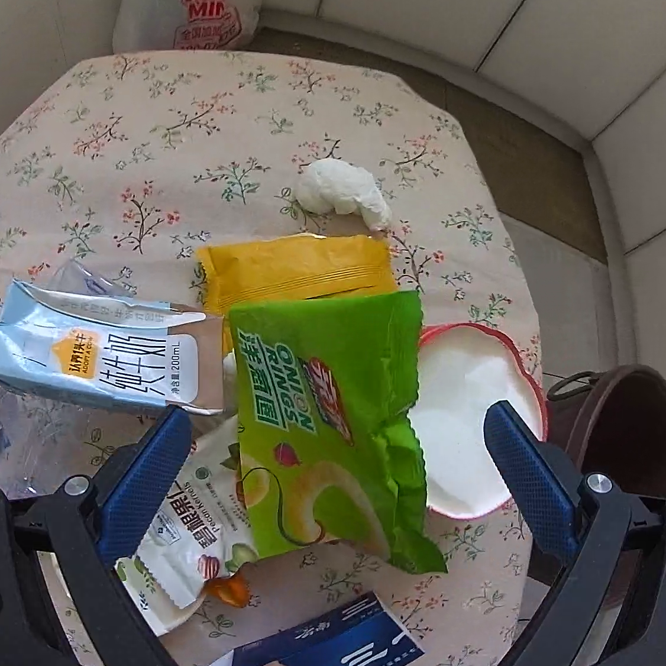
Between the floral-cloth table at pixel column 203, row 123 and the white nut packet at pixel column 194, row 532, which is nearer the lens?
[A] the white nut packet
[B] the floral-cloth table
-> [A]
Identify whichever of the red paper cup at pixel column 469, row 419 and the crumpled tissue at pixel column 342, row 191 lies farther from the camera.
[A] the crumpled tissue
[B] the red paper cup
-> [A]
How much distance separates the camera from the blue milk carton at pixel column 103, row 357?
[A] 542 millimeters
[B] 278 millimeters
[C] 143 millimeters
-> [C]
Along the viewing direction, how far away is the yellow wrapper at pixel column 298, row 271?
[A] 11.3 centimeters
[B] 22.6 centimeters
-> [B]
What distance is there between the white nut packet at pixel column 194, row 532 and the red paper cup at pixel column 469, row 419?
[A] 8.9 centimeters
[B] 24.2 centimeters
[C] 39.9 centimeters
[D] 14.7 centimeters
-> [D]
